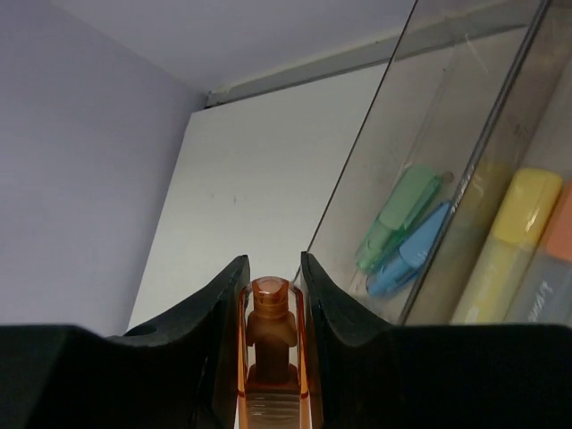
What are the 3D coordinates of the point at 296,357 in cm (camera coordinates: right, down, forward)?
(0.3, 4.4, 11.0)

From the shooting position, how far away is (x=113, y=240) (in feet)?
1.677

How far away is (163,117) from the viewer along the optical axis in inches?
21.51

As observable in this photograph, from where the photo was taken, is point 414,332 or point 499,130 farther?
point 499,130

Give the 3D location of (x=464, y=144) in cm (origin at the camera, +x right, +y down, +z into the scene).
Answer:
(11.9, -4.9, 23.7)

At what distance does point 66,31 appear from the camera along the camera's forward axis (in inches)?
17.82

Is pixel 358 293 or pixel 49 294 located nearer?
pixel 358 293

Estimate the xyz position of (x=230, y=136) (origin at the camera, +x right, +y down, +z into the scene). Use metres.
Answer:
(-0.074, -0.104, 0.456)

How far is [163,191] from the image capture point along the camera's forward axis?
0.554m

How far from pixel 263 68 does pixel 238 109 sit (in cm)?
6.1

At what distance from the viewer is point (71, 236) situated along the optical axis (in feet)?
1.560

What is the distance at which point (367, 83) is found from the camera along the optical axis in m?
0.320

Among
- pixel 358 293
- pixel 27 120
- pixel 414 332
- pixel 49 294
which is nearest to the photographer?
pixel 414 332

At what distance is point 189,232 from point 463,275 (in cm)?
34.4

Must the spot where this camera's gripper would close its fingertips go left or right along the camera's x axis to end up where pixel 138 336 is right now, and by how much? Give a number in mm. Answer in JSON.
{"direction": "left", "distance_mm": 24}

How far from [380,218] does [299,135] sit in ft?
0.468

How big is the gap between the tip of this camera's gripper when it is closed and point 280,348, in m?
0.046

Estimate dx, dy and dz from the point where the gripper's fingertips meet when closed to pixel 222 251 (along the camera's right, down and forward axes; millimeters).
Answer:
(-67, 19, 246)

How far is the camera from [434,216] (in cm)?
22.8

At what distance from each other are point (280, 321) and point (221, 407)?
0.031 metres

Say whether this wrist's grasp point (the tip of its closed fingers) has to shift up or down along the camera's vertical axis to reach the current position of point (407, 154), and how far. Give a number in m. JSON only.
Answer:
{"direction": "up", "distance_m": 0.067}

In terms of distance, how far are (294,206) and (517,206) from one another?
0.615 ft

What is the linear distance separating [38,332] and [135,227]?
1.762 ft

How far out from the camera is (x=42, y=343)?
0.033m

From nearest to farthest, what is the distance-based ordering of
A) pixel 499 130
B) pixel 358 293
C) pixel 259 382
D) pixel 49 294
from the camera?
pixel 259 382, pixel 499 130, pixel 358 293, pixel 49 294

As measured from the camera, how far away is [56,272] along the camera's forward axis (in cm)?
46.8

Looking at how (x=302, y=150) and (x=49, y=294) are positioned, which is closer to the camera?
(x=302, y=150)
